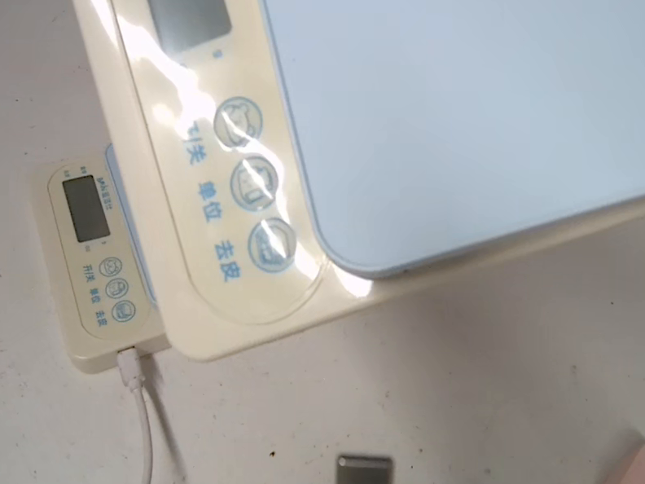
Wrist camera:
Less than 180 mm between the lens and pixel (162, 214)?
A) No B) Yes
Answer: B
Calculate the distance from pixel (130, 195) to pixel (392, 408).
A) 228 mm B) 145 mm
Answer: A
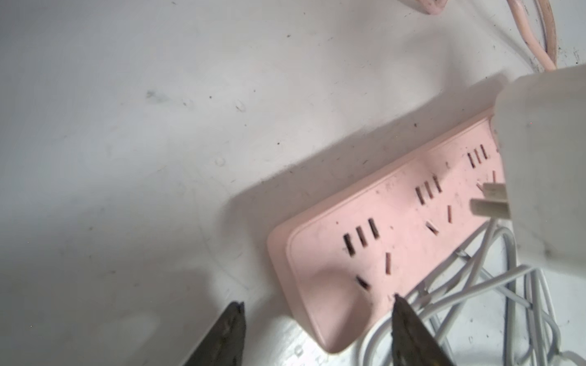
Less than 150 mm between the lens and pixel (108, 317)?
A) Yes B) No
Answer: A
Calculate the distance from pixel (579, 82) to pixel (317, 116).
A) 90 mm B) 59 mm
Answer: A
